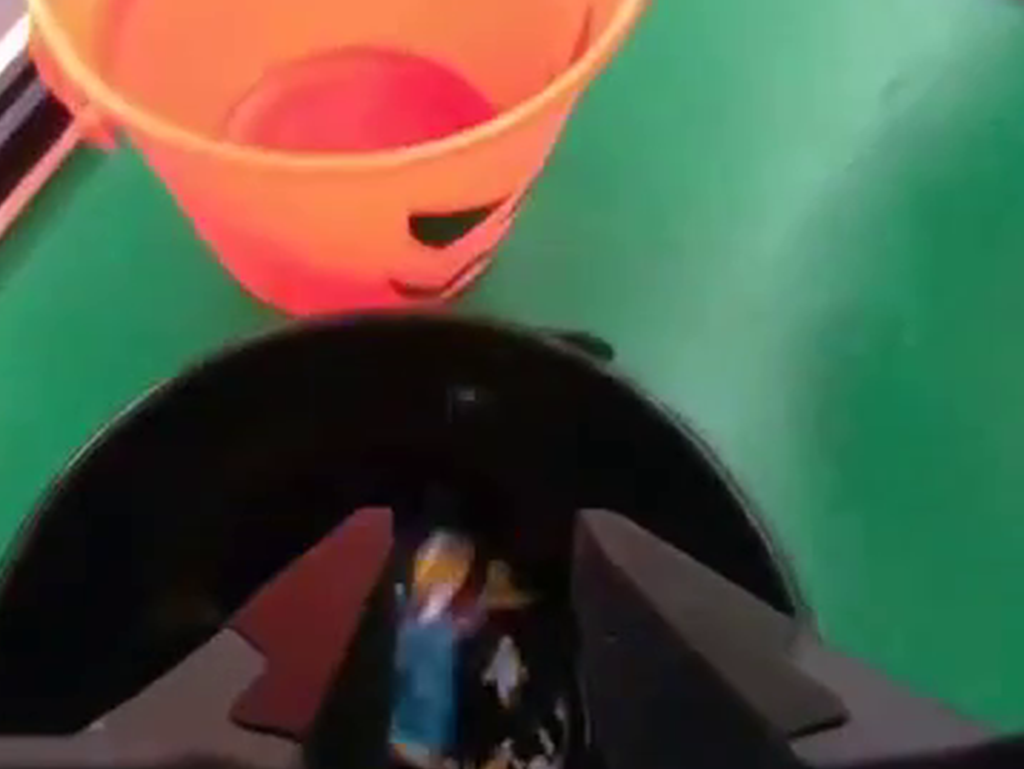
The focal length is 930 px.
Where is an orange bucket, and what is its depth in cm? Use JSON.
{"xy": [347, 107], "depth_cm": 32.2}
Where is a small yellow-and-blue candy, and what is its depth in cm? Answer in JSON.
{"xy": [436, 624], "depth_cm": 25.7}
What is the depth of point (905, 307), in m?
0.307
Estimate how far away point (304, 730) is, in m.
0.059
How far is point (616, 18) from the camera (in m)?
0.195
